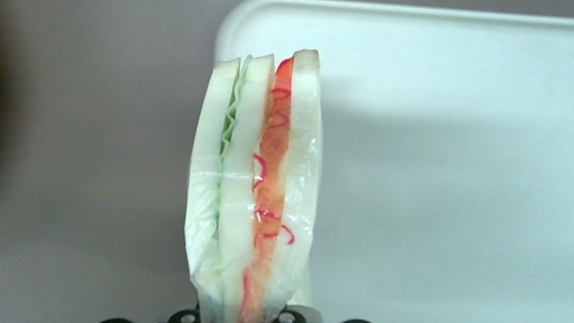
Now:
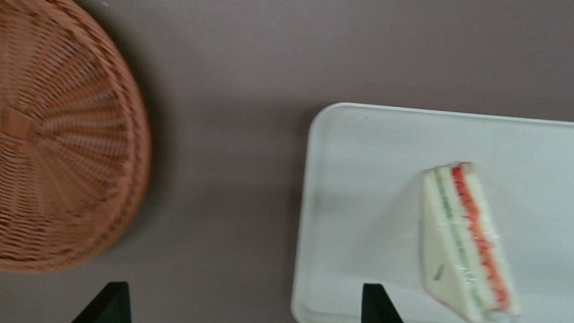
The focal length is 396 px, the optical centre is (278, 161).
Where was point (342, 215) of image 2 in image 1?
hidden
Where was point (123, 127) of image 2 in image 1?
out of view
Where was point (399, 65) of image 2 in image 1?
out of view
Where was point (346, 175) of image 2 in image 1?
hidden
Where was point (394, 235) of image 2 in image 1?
[361, 220]
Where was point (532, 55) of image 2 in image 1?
out of view
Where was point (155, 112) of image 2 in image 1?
out of view
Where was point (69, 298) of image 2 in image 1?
out of view
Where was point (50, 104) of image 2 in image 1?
out of view
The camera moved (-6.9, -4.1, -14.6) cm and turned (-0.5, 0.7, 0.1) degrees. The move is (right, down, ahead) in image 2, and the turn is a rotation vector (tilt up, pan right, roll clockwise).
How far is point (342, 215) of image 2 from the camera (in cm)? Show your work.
Same point in image 1: hidden, so can't triangulate
Depth by eye ≈ 42.2 cm
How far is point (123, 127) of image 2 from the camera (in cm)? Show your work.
Same point in image 1: out of view, so can't triangulate
Depth by eye ≈ 39.2 cm
